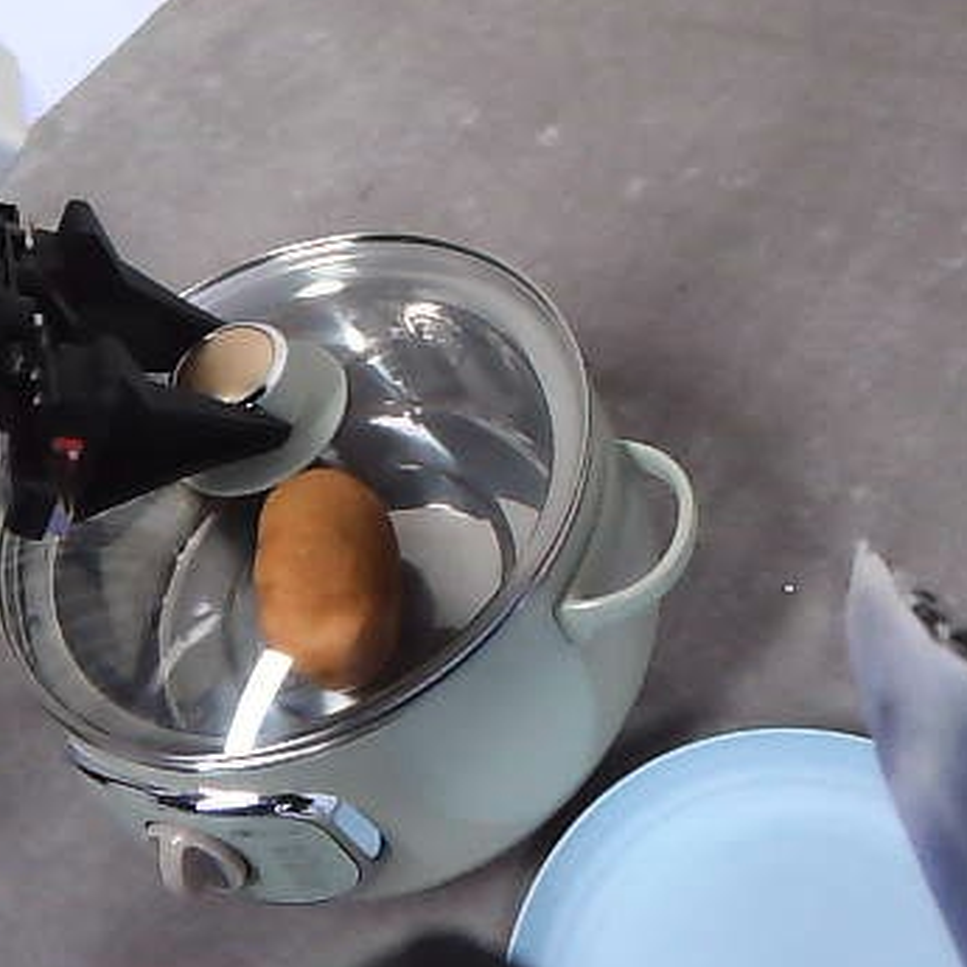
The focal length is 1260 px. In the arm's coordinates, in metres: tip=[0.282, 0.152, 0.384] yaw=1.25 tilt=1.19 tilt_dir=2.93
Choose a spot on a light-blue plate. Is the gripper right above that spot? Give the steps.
Light-blue plate: pixel (732, 895)
Where the gripper would land: below the image
Error right in the image ≈ 0.021 m
Error up in the image ≈ 0.119 m
Image right, in the arm's axes = (cos(yaw), sin(yaw)) = (cos(1.25), sin(1.25)) = (0.315, 0.949)
Image up, in the arm's axes = (-sin(yaw), cos(yaw)) = (-0.949, 0.315)
Move = error right × image right + error up × image up = 0.021 × (0.315, 0.949) + 0.119 × (-0.949, 0.315) = (-0.106, 0.057) m
Goal = tip + move = (0.282, 0.152) + (-0.106, 0.057) = (0.176, 0.209) m
Length of the move = √((-0.106)² + 0.057²) = 0.120 m
Lined up (within 0.02 m)? 0.120 ≥ 0.02, so no
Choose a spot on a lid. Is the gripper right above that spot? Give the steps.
Lid: pixel (130, 615)
Where the gripper would land: below the image
Error right in the image ≈ -0.203 m
Error up in the image ≈ 0.230 m
Image right, in the arm's axes = (cos(yaw), sin(yaw)) = (cos(1.25), sin(1.25)) = (0.315, 0.949)
Image up, in the arm's axes = (-sin(yaw), cos(yaw)) = (-0.949, 0.315)
Move = error right × image right + error up × image up = -0.203 × (0.315, 0.949) + 0.230 × (-0.949, 0.315) = (-0.282, -0.120) m
Goal = tip + move = (0.282, 0.152) + (-0.282, -0.120) = (0.000, 0.032) m
Length of the move = √((-0.282)² + (-0.120)²) = 0.306 m
Lined up (within 0.02 m)? 0.306 ≥ 0.02, so no
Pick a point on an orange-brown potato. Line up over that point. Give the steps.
Orange-brown potato: pixel (329, 559)
Where the gripper would land: below the image
Error right in the image ≈ -0.104 m
Error up in the image ≈ 0.216 m
Image right, in the arm's axes = (cos(yaw), sin(yaw)) = (cos(1.25), sin(1.25)) = (0.315, 0.949)
Image up, in the arm's axes = (-sin(yaw), cos(yaw)) = (-0.949, 0.315)
Move = error right × image right + error up × image up = -0.104 × (0.315, 0.949) + 0.216 × (-0.949, 0.315) = (-0.238, -0.031) m
Goal = tip + move = (0.282, 0.152) + (-0.238, -0.031) = (0.044, 0.121) m
Length of the move = √((-0.238)² + (-0.031)²) = 0.240 m
Lined up to begin with (within 0.02 m)? 0.240 ≥ 0.02, so no
